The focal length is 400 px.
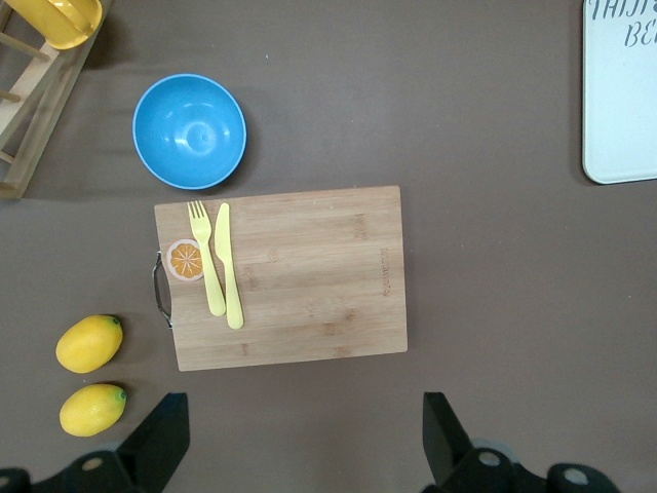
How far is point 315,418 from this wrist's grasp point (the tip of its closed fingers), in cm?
47.2

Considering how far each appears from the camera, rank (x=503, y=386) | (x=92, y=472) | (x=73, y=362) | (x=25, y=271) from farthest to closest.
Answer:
(x=503, y=386) > (x=25, y=271) > (x=73, y=362) > (x=92, y=472)

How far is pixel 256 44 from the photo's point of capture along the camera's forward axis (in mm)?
512

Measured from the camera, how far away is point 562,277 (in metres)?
0.580

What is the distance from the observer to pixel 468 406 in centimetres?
60.5

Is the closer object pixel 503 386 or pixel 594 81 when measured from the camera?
pixel 594 81

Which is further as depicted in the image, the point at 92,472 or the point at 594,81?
the point at 594,81

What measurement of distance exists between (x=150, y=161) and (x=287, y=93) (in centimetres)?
19.5

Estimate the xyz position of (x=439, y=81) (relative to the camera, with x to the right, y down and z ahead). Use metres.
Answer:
(0.145, -0.227, 0.530)

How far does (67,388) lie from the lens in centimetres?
57.1

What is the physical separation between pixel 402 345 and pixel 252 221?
27.6 cm

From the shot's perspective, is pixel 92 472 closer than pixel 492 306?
Yes

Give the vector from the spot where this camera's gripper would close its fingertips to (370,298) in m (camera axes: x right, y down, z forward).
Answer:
(0.064, 0.004, 0.393)

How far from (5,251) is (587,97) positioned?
2.698ft

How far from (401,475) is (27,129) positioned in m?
0.718

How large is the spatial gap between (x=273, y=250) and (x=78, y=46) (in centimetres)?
34.2

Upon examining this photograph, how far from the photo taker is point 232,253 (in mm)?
538

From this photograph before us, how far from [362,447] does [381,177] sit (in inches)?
16.04

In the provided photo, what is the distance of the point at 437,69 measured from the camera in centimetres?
52.7

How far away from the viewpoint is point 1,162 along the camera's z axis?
0.514m

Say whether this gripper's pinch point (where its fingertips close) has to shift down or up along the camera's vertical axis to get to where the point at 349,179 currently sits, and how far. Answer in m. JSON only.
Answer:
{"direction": "up", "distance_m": 0.160}

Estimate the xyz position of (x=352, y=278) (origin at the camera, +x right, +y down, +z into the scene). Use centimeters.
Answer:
(2.9, 3.8, 55.2)

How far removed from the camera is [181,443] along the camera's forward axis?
0.472 feet

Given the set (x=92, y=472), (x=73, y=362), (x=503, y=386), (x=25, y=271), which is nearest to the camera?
(x=92, y=472)

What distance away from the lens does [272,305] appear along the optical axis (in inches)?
21.80

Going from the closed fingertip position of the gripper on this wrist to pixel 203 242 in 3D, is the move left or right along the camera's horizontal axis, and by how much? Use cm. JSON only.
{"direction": "left", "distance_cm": 16.0}

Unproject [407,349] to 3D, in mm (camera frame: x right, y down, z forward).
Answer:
(111, 145, 585)
